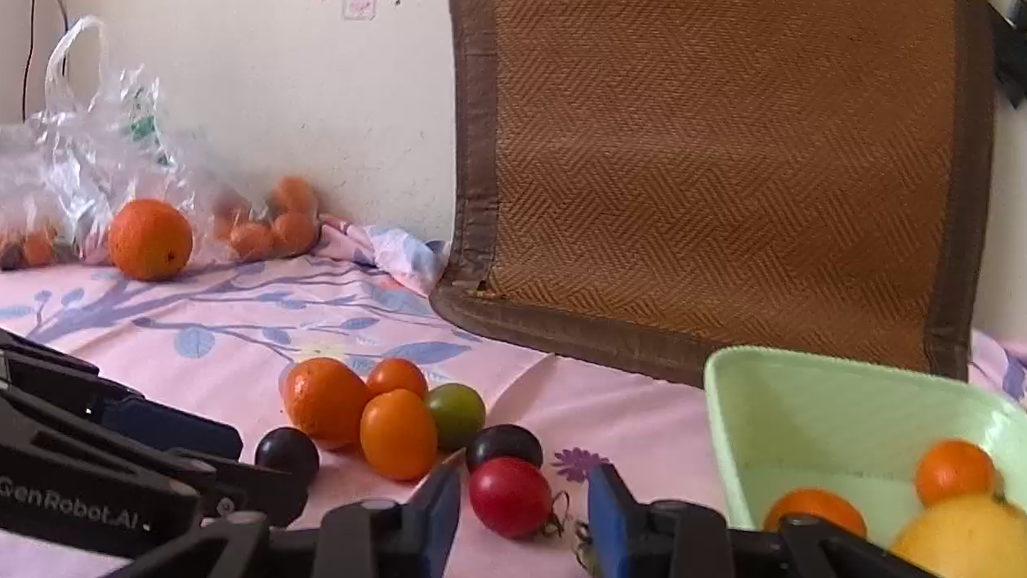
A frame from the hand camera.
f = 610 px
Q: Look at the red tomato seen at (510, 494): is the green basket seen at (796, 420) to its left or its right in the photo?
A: Right
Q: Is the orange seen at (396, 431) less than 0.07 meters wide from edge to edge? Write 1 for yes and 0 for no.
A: 1
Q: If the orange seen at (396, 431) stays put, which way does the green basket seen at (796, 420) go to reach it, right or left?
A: Left
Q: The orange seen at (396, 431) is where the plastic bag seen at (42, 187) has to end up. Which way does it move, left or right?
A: Right
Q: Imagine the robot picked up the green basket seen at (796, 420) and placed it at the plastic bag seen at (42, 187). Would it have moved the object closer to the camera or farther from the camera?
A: Farther
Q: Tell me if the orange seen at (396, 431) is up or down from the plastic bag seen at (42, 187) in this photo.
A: Down
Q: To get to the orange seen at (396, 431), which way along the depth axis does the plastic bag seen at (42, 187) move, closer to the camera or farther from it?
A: Closer
